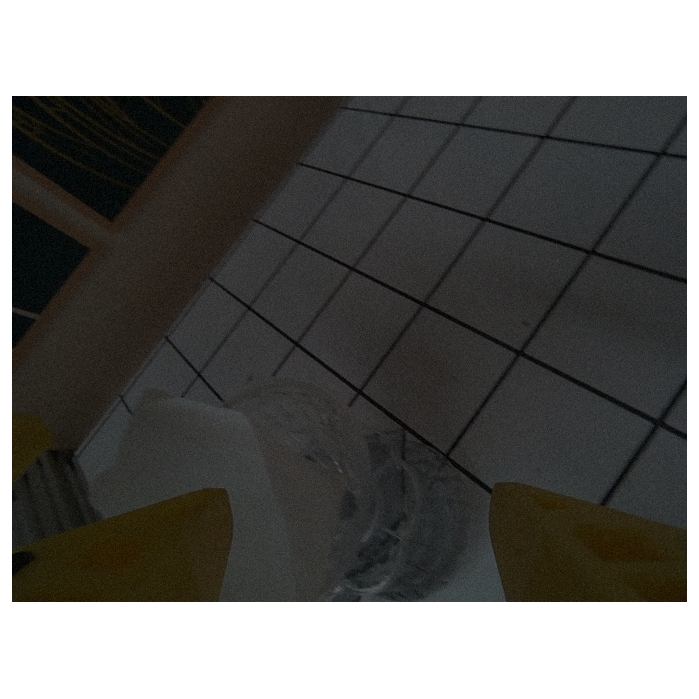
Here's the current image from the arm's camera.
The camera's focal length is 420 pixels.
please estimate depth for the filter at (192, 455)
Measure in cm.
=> 13.8 cm
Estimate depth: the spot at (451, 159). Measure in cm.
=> 44.1 cm
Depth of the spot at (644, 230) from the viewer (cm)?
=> 31.7 cm
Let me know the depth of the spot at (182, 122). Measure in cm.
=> 52.8 cm
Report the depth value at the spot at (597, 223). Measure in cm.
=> 33.7 cm
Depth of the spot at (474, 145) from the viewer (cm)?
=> 43.4 cm
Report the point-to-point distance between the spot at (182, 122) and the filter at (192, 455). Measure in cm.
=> 53.5 cm
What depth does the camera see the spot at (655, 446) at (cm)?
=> 26.2 cm
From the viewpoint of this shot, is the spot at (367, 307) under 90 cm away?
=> Yes
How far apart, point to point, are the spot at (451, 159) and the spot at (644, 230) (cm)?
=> 20.5 cm
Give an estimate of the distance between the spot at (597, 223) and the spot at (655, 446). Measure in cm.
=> 18.2 cm
